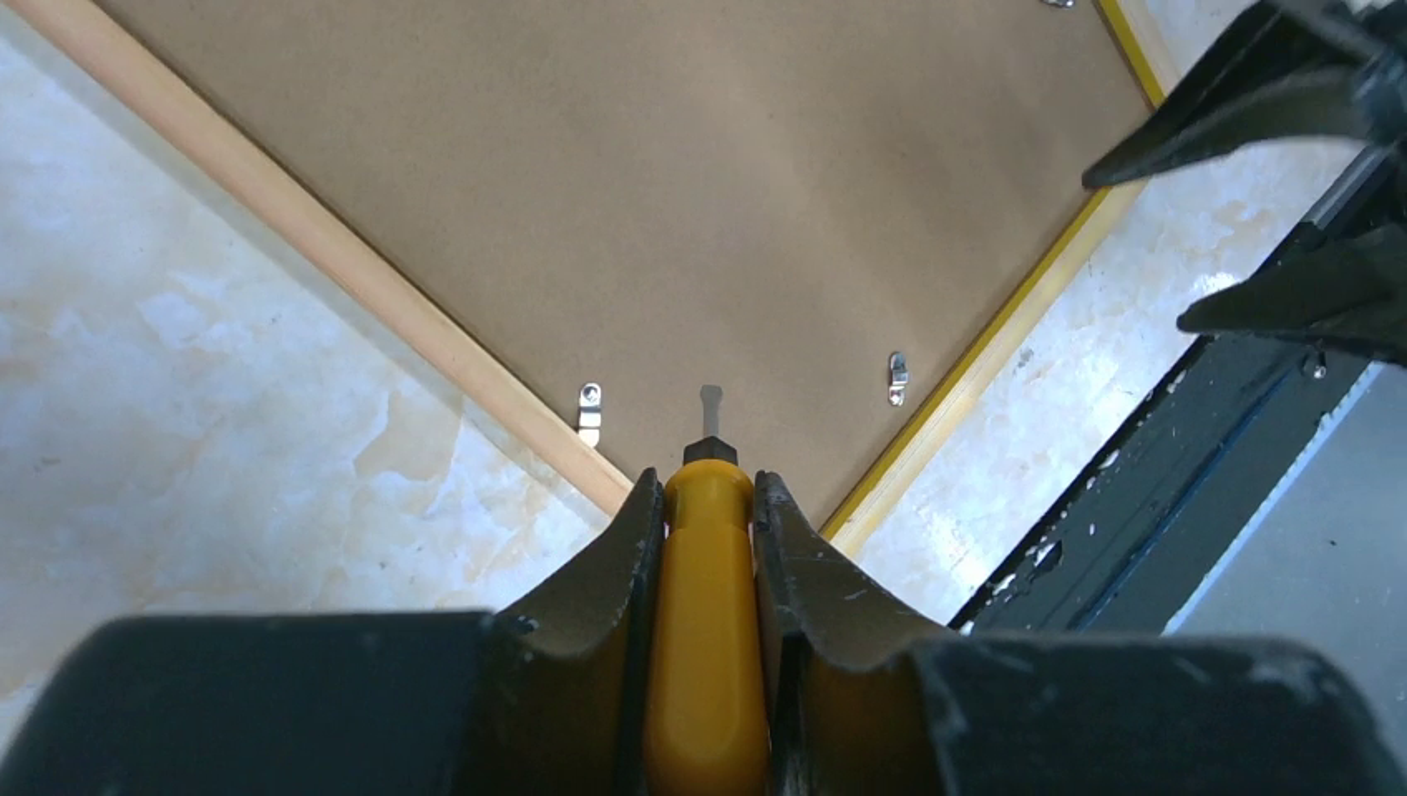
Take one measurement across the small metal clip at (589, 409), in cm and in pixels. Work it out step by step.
Actual size ≈ 2.3 cm
Endpoints: (589, 383), (589, 445)
Apparent size = 445 - 383 = 62 px
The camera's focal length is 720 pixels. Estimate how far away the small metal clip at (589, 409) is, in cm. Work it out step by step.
Distance from the camera = focal length · actual size / apparent size = 720 · 2.3 / 62 = 26.7 cm
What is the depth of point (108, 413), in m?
0.215
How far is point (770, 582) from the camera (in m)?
0.092
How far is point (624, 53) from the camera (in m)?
0.253
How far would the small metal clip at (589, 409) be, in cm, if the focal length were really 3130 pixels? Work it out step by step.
Distance from the camera = focal length · actual size / apparent size = 3130 · 2.3 / 62 = 116.1 cm
